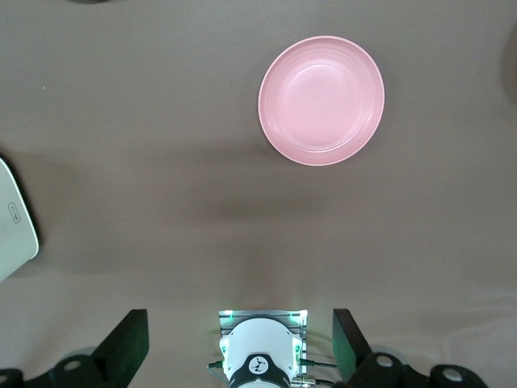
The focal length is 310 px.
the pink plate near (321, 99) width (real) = 198 mm
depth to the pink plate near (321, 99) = 508 mm
